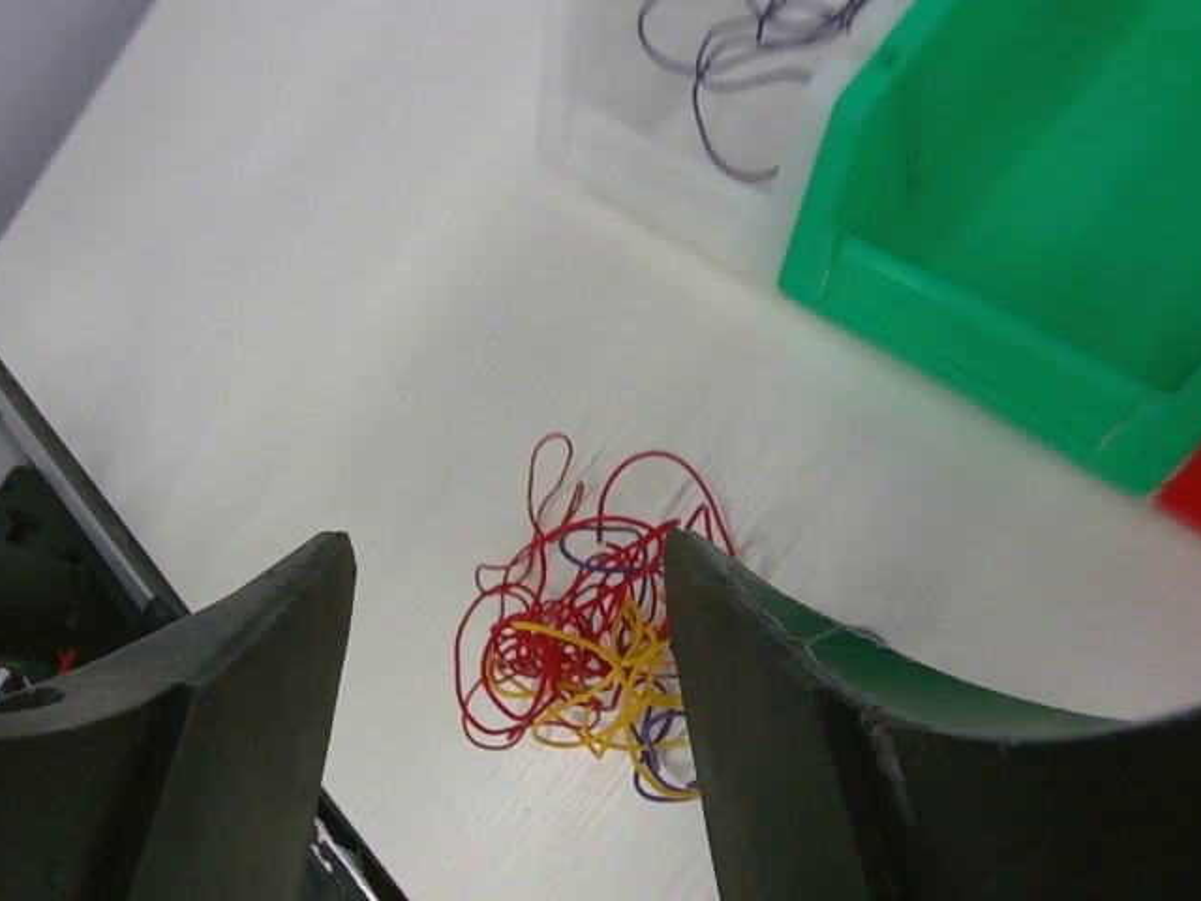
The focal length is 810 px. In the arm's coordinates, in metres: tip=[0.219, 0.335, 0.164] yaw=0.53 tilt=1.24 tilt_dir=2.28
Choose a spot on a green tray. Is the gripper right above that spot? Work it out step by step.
Green tray: pixel (1055, 233)
Spot straight below the gripper: (709, 626)
Offset right in the picture ~ 0.123 m
Offset up in the picture ~ 0.119 m
Picture right, in the arm's axes = (cos(yaw), sin(yaw)) = (cos(0.53), sin(0.53)) = (0.863, 0.506)
Picture up, in the arm's axes = (-sin(yaw), cos(yaw)) = (-0.506, 0.863)
Move = offset right * picture right + offset up * picture up = 0.123 * (0.863, 0.506) + 0.119 * (-0.506, 0.863) = (0.046, 0.165) m
New position = tip + move = (0.219, 0.335) + (0.046, 0.165) = (0.265, 0.500) m
Distance to move = sqrt(0.046**2 + 0.165**2) = 0.171 m
Lined up (within 0.02 m)? 0.171 >= 0.02, so no
